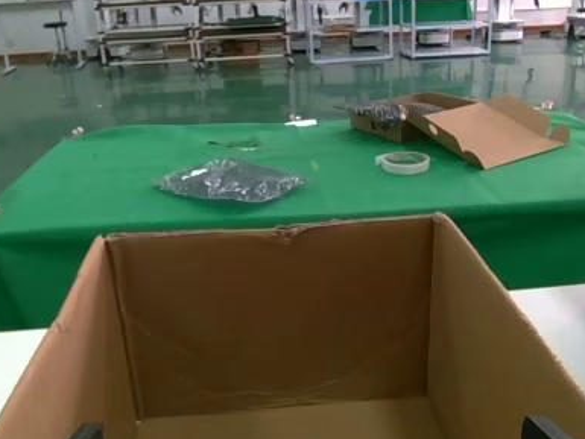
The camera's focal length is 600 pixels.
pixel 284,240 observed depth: 420 millimeters
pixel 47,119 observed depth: 4808 millimeters
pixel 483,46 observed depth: 6757 millimeters
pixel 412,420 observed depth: 456 millimeters
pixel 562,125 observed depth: 1187 millimeters
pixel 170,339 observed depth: 450 millimeters
